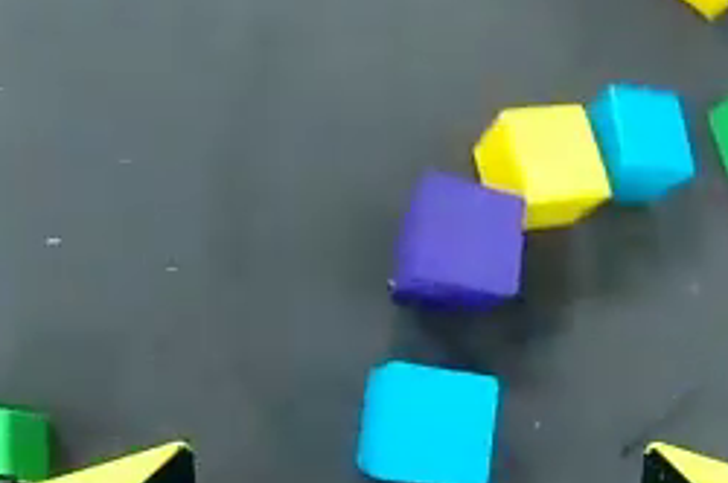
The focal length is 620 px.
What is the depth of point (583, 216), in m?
0.215
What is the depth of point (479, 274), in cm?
16.5
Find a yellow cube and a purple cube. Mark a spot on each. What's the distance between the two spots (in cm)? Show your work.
Yellow cube: at (534, 155), depth ≈ 18.2 cm
Purple cube: at (464, 228), depth ≈ 16.7 cm
Difference in the image plane ≈ 3.1 cm
Depth difference = 18.2 − 16.7 = 1.5 cm
Distance = √(difference in the image plane² + depth difference²) = √(3.1² + 1.5²) = 3.4 cm
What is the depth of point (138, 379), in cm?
15.9
